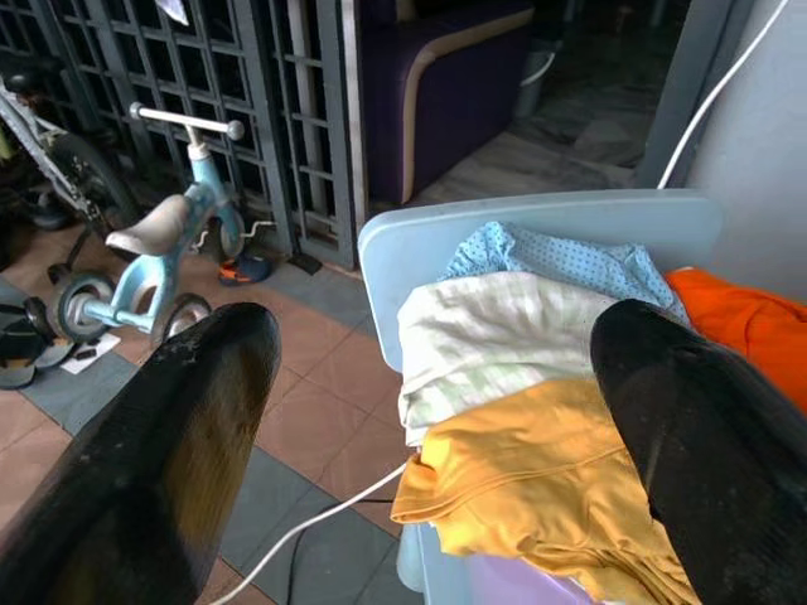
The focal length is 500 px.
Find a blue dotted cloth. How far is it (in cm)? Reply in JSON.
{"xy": [621, 271], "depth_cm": 45.7}
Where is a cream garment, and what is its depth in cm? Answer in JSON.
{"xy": [483, 337], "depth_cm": 37.6}
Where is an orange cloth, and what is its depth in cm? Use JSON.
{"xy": [749, 320], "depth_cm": 43.5}
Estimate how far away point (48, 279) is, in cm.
129.9
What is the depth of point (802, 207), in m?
0.819
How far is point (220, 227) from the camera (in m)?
1.301
